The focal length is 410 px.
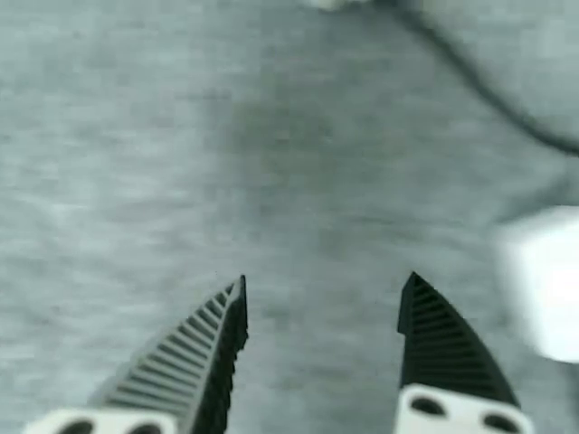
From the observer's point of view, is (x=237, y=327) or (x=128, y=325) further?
(x=128, y=325)

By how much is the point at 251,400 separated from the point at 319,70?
0.13 m

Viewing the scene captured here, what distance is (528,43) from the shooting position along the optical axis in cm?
14.3

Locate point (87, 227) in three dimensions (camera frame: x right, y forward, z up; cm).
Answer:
(-7.5, 15.1, -0.4)

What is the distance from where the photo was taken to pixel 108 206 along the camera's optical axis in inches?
5.91

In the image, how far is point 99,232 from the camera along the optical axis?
5.98 inches

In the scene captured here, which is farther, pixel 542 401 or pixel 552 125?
pixel 542 401

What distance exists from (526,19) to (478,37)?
0.02 m

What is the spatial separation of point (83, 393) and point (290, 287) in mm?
95

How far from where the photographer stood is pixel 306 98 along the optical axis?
0.473 feet

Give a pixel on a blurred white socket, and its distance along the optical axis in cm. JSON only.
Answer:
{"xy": [544, 280], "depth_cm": 14.9}

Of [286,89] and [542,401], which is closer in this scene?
[286,89]

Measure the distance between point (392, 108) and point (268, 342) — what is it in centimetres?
10.1

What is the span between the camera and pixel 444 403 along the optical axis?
74 mm

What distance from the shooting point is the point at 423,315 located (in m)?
0.10

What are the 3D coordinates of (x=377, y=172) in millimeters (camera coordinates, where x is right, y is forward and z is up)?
(33, 151, 16)

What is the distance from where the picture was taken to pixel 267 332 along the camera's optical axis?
16.2 centimetres

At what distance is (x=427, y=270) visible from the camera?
0.16 m
